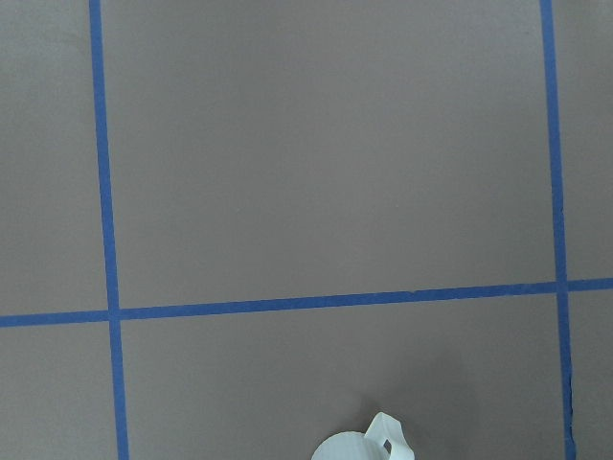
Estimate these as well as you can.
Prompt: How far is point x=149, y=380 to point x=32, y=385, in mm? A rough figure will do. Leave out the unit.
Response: 106

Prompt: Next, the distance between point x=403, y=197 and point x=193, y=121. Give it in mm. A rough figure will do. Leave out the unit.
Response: 198

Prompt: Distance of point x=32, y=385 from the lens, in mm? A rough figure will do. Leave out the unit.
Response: 397

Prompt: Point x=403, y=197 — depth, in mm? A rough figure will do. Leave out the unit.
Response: 395

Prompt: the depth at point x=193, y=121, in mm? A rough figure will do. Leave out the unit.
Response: 394

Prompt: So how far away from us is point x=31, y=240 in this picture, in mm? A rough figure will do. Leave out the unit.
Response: 396

